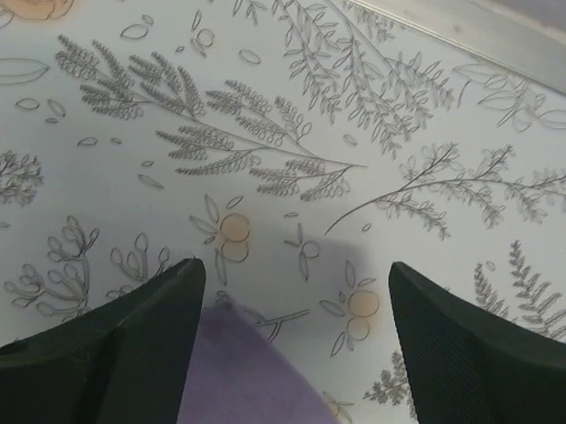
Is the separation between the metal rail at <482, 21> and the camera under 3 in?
Nope
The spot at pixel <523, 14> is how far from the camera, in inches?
The camera is 6.7 in from the spot at pixel <523, 14>.
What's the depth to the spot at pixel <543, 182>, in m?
It's about 0.180 m away.
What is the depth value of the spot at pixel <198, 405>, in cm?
Depth: 15.6 cm.
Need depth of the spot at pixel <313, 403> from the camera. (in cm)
Roughly 16.4 cm from the viewpoint.
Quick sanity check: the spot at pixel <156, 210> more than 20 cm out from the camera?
Nope
